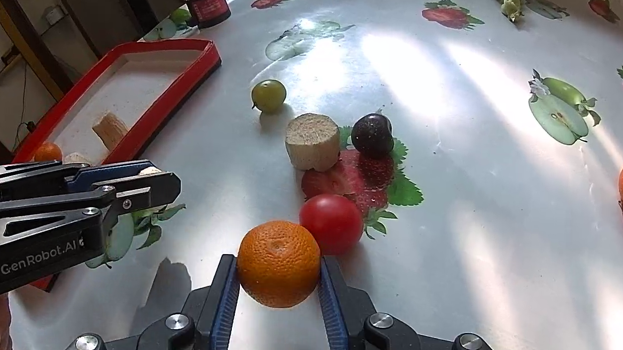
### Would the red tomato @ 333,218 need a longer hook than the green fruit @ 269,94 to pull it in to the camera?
no

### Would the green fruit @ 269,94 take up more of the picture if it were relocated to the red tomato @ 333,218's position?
yes

